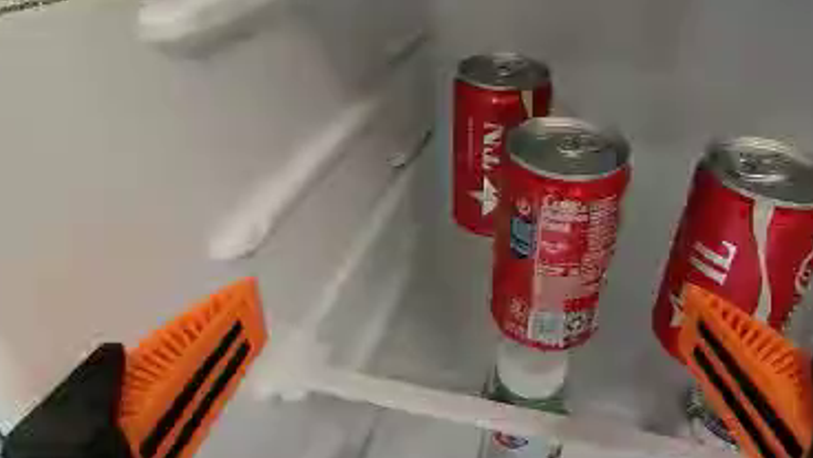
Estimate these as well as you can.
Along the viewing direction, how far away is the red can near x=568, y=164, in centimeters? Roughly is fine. Approximately 22 cm.
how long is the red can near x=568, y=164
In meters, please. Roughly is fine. 0.11 m or so.
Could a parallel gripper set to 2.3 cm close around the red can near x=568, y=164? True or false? False.
